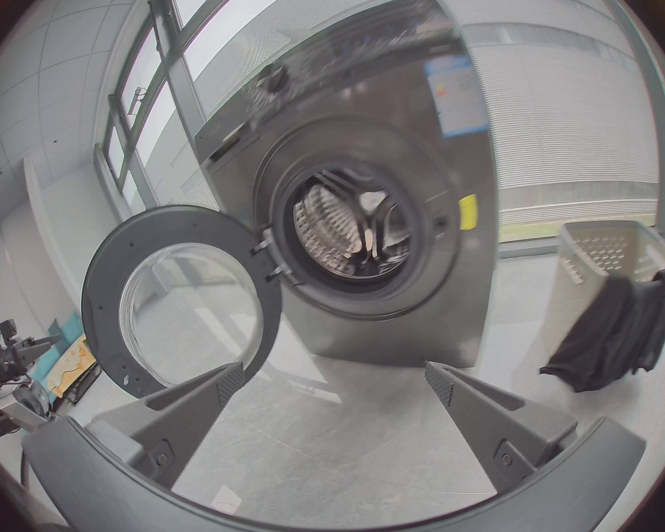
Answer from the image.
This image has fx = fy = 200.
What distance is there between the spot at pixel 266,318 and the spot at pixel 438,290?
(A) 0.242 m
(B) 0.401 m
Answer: (B)
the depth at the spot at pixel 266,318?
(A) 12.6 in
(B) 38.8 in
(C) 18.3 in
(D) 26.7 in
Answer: (C)
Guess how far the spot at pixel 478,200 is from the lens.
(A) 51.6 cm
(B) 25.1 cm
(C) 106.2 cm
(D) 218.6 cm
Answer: (B)
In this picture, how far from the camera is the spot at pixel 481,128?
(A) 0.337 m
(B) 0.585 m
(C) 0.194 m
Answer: (C)
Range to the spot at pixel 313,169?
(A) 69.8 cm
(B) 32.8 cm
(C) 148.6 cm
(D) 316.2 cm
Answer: (B)
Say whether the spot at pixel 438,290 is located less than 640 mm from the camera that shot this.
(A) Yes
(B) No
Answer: (A)
